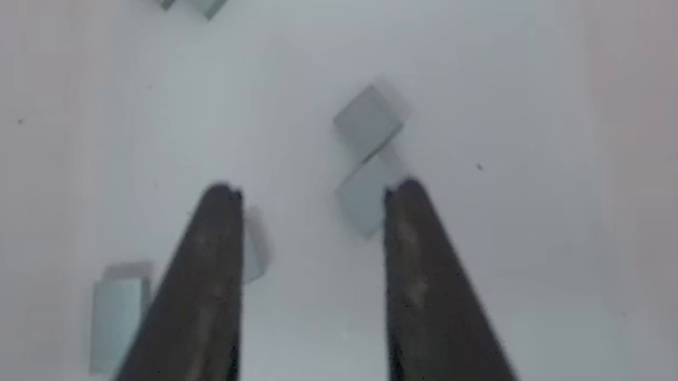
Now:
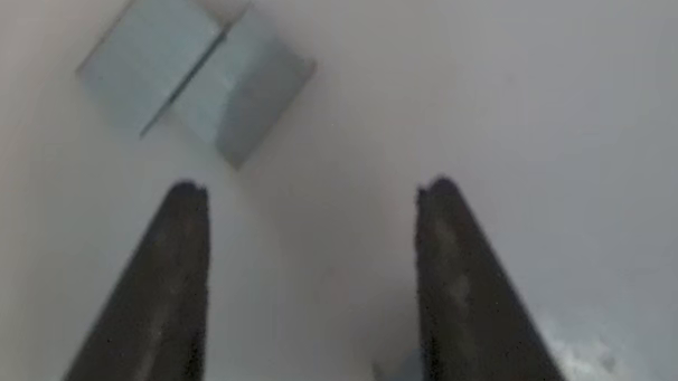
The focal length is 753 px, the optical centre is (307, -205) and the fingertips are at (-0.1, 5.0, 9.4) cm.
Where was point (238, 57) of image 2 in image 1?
out of view
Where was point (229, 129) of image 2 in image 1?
[205, 1]
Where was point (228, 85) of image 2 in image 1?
out of view
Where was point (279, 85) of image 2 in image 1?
out of view
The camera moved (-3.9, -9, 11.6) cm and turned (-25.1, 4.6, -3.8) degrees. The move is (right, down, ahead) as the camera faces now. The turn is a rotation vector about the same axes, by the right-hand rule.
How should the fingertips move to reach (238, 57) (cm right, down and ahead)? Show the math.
Same point in image 1: out of view, so can't triangulate
Depth by eye: about 10.9 cm
Right of the camera: about -1.0 cm
Down from the camera: about 3.6 cm
From the fingertips = (right, down, depth) - fingertips = (-1.0, 3.6, 10.9) - (-0.1, 5.0, 9.4) = (-0.9, -1.4, 1.5) cm
Would closing now pinch that exact spot? no
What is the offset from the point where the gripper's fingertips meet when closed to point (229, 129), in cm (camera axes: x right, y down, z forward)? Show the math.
Same point in image 1: (205, 1)
Lens distortion: small
Corrected for the turn = (205, 1) rotated by (25.1, -4.6, 3.8) degrees = (142, -344)
Parallax in y = -344 - 129 = -473 px
Pixels from centre = -344 - (-205) = -139 px
Depth = (focal length * move down - pixels from centre * move ahead) / parallax = (753 * (-9) - (-139) * 11.6) / (-473) = (-6777 - (-1612.4)) / (-473) = -5164.6 / (-473) = 10.9 cm
Right of the camera: about -1.1 cm
Down from the camera: about 4.5 cm
From the fingertips = (right, down, depth) - fingertips = (-1.1, 4.5, 10.9) - (-0.1, 5.0, 9.4) = (-1.0, -0.5, 1.5) cm
Would closing now pinch that exact spot? no
